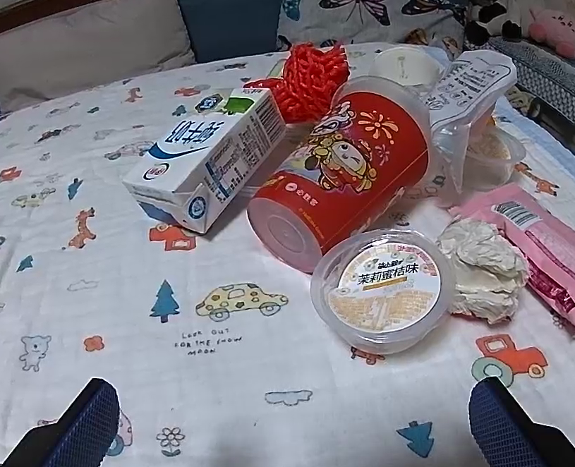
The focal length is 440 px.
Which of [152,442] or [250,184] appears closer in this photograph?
[152,442]

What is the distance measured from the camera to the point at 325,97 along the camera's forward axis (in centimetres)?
30.3

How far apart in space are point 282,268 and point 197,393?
95 millimetres

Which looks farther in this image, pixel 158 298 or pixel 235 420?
pixel 158 298

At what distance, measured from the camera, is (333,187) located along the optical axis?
0.232m

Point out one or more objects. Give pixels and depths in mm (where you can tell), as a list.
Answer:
- round pudding cup (384, 290): 205 mm
- clear plastic bag (472, 112)
- crumpled tissue (482, 269): 197 mm
- red paper cup (341, 176): 235 mm
- white milk carton (207, 161): 270 mm
- pink wrapper (560, 255): 220 mm

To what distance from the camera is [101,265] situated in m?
0.278

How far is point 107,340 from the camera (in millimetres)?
229

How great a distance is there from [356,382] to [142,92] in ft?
1.573

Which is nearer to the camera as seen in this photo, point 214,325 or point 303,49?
point 214,325

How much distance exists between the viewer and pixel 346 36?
116.3cm

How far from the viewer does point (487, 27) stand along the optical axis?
1.186 metres

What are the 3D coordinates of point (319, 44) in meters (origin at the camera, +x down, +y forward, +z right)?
(-0.547, 1.170, 0.090)

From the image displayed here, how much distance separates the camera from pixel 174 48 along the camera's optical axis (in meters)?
1.127

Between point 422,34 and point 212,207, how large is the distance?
3.843 feet

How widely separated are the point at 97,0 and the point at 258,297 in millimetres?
1534

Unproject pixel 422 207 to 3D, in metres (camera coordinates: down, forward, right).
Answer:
(-0.020, 0.305, 0.098)

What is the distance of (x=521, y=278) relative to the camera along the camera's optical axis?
0.642ft
